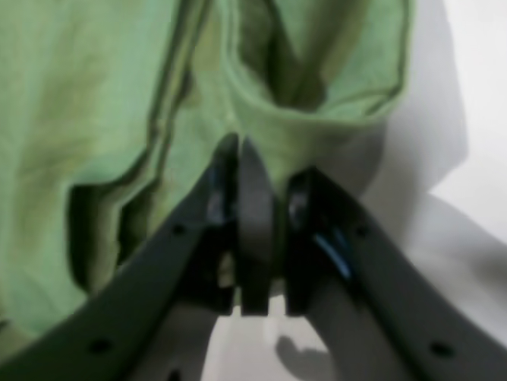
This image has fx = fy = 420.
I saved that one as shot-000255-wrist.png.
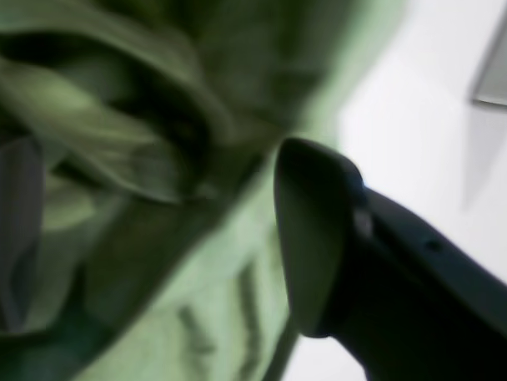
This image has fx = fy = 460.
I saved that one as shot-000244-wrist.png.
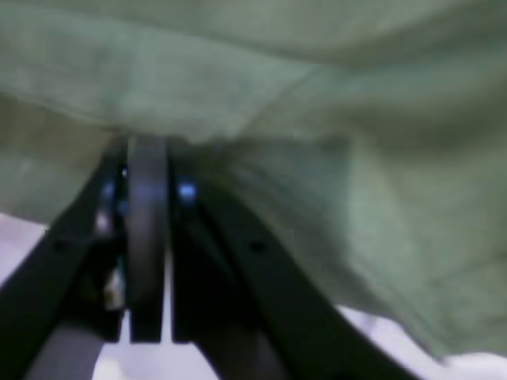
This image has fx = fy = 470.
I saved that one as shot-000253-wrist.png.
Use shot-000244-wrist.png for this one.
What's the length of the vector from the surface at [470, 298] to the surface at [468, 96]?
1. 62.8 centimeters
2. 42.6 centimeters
2.
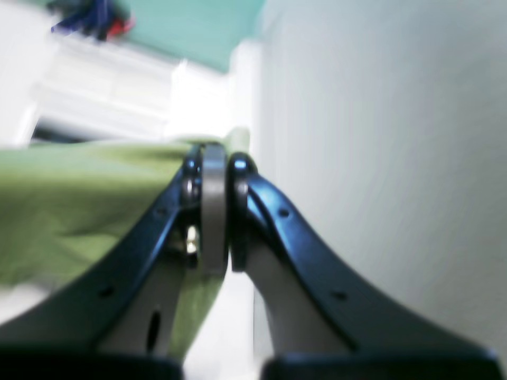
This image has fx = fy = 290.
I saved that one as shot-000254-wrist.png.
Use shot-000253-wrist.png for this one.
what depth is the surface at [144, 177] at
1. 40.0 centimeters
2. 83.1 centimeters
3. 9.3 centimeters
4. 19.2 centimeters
3.
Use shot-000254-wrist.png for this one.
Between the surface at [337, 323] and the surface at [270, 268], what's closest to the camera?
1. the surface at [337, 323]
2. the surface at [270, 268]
1.
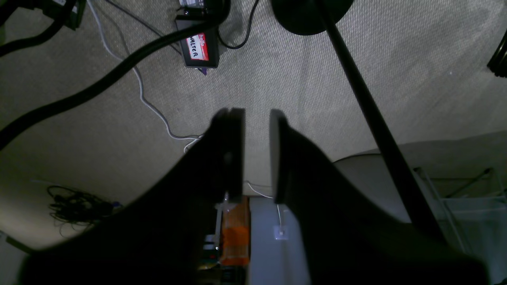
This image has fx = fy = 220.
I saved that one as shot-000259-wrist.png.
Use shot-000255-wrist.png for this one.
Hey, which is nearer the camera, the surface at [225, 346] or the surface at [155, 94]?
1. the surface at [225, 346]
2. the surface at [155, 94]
2.
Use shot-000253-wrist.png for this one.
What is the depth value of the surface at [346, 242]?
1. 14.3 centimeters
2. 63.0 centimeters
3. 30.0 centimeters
1.
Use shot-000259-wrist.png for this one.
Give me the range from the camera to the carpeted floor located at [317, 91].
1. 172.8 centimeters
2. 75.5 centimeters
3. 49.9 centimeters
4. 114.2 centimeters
2.
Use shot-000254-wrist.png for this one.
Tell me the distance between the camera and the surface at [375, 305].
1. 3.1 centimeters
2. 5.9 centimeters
2.
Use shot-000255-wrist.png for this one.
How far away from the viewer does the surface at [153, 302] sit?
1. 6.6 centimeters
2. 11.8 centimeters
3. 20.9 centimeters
1.
